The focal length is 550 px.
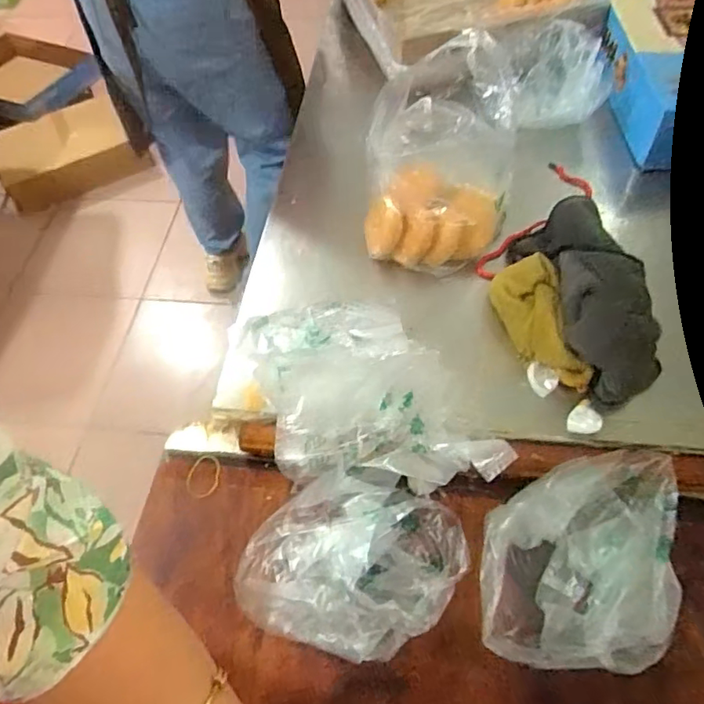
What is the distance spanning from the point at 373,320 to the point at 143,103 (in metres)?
0.878

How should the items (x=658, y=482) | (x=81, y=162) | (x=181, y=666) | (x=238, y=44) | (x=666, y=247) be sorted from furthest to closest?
(x=81, y=162)
(x=238, y=44)
(x=666, y=247)
(x=658, y=482)
(x=181, y=666)

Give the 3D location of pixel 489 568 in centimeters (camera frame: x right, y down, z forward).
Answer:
(11.4, 18.0, 46.0)

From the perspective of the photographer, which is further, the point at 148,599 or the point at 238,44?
the point at 238,44

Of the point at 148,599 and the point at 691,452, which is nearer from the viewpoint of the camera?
the point at 148,599

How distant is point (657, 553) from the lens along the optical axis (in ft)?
1.534

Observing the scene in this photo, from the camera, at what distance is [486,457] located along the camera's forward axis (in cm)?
48.7

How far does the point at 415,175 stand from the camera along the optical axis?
1.936 feet

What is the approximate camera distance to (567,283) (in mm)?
545

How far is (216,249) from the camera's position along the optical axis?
4.756ft

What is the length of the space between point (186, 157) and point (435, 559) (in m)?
1.095

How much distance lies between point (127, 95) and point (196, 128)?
0.149 metres

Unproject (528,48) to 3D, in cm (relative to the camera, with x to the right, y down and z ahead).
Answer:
(24.5, -42.2, 77.0)

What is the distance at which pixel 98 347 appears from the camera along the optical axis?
143.7 centimetres

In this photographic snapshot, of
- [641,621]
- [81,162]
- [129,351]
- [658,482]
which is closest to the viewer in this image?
[641,621]

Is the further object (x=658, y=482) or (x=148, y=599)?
(x=658, y=482)

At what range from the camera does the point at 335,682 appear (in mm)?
465

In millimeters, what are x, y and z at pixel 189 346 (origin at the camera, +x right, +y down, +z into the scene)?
(-429, -15, 1460)

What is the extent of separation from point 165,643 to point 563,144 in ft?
2.584

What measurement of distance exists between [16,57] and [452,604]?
94.52 inches

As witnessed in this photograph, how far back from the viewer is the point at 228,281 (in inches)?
58.56

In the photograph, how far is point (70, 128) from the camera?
72.15 inches

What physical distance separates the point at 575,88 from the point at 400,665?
71.6 cm
